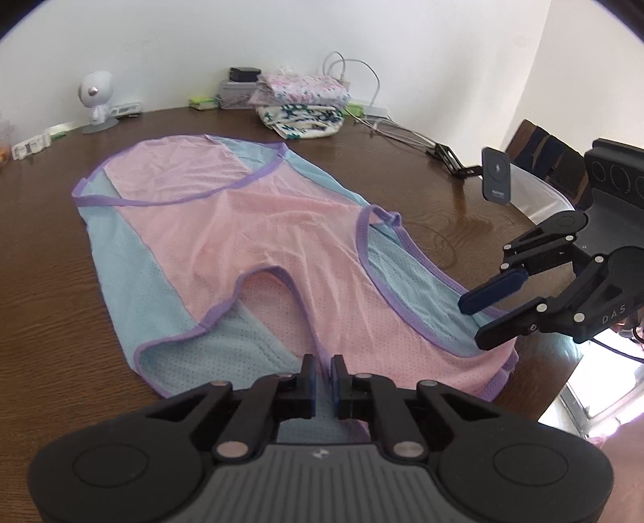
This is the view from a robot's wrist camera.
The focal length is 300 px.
Measured from the camera, the phone stand seen at 497,177 is 39 centimeters away.
Seen from the camera, the surface at 562,238 lies at a depth of 18 centimeters.
Measured from the camera, the surface at 267,419 is 8 centimeters away.
In this image, the depth of the surface at 458,197 is roughly 43 centimeters.
The distance from the camera to the surface at 265,264 is 23 centimeters.
The surface at 257,165 is at a depth of 36 centimeters.
